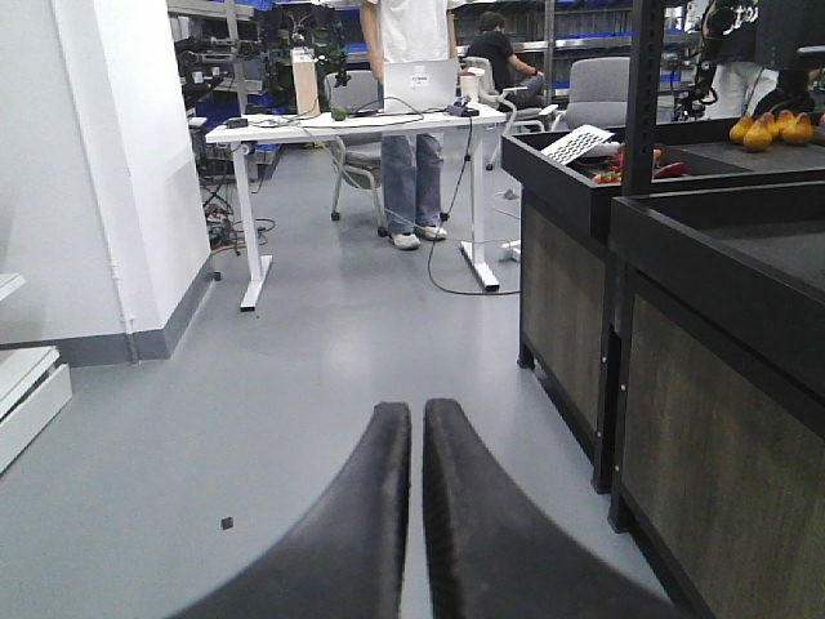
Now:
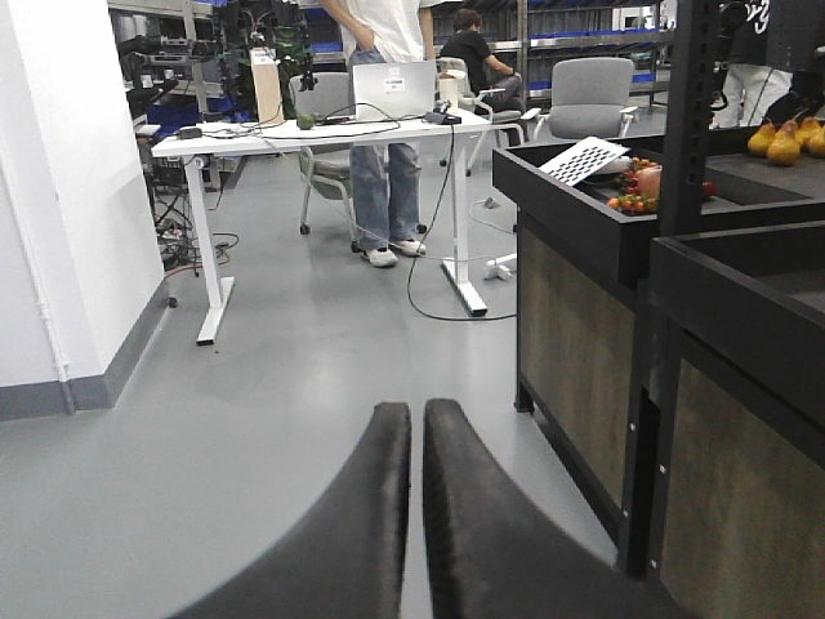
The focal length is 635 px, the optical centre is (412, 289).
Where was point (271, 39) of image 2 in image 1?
[310, 39]
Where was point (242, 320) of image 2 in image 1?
[280, 291]
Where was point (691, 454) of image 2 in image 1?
[641, 370]
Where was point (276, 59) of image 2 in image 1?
[314, 58]
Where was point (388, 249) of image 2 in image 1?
[412, 233]
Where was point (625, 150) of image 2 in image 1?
[611, 134]
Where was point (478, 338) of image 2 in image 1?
[491, 309]
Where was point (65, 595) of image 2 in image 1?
[138, 492]
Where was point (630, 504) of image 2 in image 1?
[602, 425]
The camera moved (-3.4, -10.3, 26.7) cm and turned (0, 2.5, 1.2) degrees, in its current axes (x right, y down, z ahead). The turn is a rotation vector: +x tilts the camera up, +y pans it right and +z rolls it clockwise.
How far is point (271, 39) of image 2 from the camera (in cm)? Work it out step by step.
Same point in image 1: (310, 39)
Lens distortion: small
With the camera's turn undone = (310, 39) rotated by (0, -2.5, -1.2) degrees = (276, 39)
Parallax in x = 276 - 271 = 5 px, too small to triangulate
Depth ≈ 258.8 cm
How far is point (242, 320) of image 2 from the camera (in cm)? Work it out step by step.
Same point in image 1: (280, 291)
Lens distortion: small
With the camera's turn undone = (280, 291) rotated by (0, -2.5, -1.2) degrees = (251, 294)
Parallax in y = 294 - 320 = -26 px
Pixels from centre = 294 - 289 = 5 px
Depth = (focal length · move down - pixels from centre · move ahead) / parallax = (635 · (-10.3) - 5 · 26.7) / (-26) = (-6540.5 - 133.5) / (-26) = -6674 / (-26) = 256.7 cm
